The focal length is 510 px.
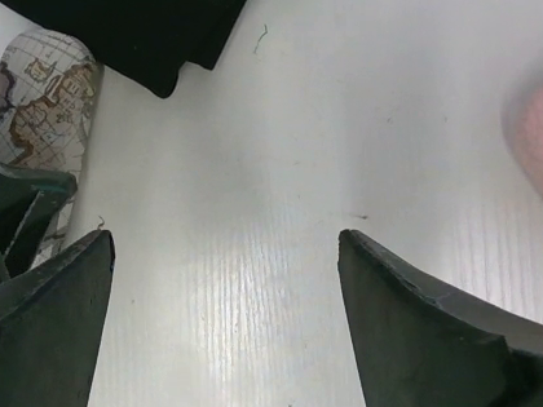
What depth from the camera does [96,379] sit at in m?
0.30

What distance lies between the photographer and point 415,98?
253 millimetres

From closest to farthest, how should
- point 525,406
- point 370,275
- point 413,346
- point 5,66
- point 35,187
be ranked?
1. point 525,406
2. point 413,346
3. point 370,275
4. point 35,187
5. point 5,66

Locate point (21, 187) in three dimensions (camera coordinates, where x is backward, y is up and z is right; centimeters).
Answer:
(-23.5, 0.7, -12.1)

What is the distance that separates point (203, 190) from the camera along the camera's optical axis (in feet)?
0.93

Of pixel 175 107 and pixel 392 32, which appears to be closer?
pixel 392 32

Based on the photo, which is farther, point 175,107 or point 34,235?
point 175,107

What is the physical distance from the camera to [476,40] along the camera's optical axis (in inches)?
9.67

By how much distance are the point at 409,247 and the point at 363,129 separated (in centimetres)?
6.3

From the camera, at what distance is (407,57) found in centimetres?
25.4

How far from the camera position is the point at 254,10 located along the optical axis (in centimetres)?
27.5

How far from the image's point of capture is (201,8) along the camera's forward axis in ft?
0.86

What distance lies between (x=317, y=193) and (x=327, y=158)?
0.062ft

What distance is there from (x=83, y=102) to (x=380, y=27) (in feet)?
0.55

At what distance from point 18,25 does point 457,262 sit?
30.4 centimetres

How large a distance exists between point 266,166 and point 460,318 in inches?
7.67

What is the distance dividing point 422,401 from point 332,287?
175 mm

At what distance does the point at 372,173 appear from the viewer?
260mm

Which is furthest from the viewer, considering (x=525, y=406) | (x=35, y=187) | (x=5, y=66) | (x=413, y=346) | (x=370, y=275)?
(x=5, y=66)

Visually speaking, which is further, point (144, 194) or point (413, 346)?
point (144, 194)

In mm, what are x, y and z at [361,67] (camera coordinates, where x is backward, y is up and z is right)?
(-260, 70, 46)

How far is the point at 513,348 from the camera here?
0.07 m

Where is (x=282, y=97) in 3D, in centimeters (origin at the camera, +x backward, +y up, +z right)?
(-27.1, 5.7, 0.6)
